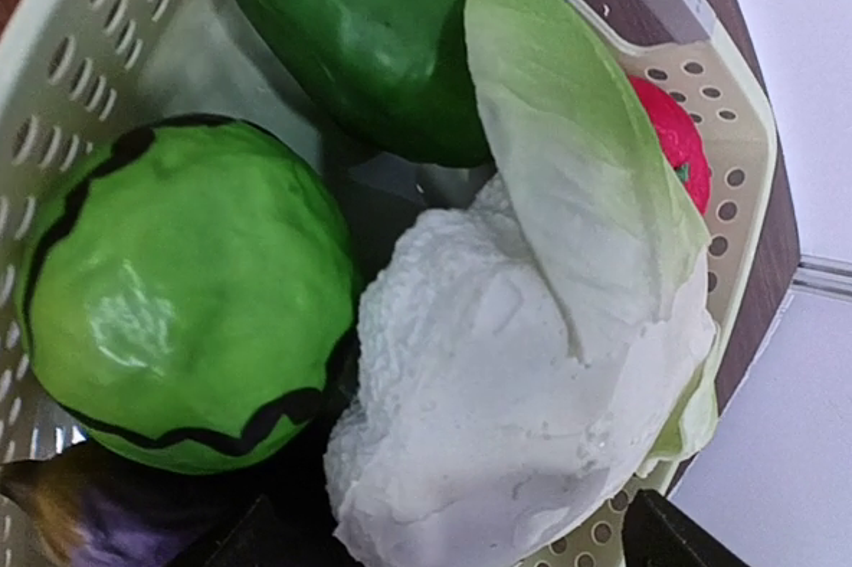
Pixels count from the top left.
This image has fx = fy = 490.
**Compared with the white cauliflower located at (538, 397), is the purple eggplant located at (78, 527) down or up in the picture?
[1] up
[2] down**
[2]

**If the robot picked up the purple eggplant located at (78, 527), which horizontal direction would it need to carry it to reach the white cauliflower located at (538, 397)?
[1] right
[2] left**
[1]

